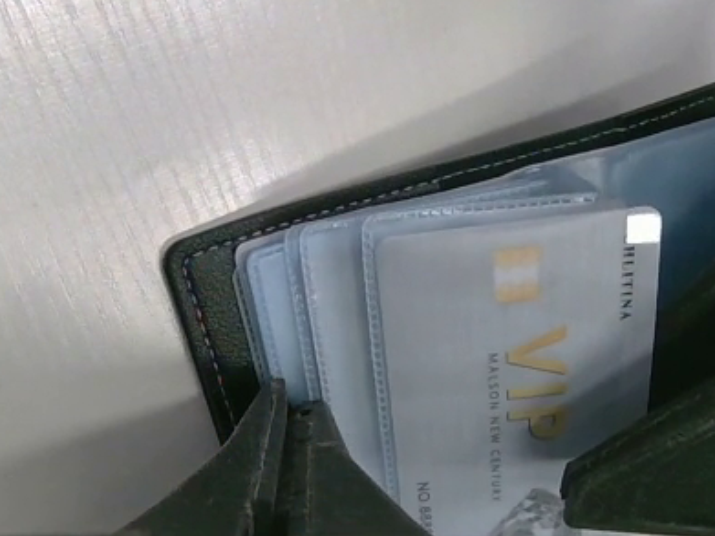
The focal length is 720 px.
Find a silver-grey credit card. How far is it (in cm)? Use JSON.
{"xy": [516, 324], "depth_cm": 14.1}
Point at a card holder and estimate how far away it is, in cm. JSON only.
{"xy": [200, 260], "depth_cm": 13.5}
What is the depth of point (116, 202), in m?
0.126
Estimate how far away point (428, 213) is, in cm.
13.9
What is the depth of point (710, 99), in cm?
17.2
